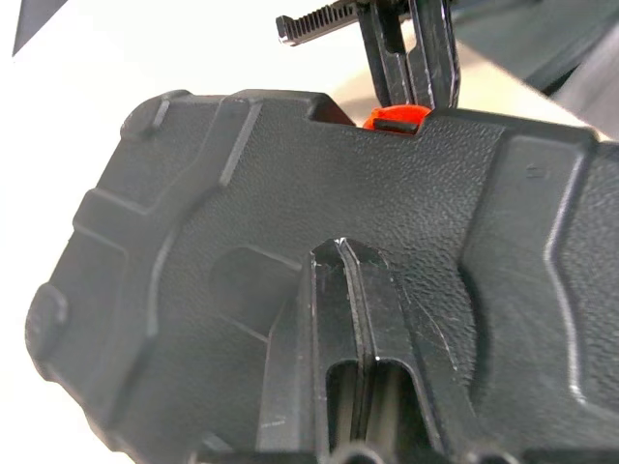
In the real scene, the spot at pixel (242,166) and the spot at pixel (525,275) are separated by 84 millimetres, point to point.
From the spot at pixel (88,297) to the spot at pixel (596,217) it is 157 millimetres.
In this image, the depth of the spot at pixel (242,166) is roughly 122 millimetres.
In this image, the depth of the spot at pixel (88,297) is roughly 140 millimetres.
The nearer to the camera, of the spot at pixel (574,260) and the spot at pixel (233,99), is the spot at pixel (574,260).
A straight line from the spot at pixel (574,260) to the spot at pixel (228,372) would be 86 millimetres long.
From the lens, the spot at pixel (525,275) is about 80 millimetres away.
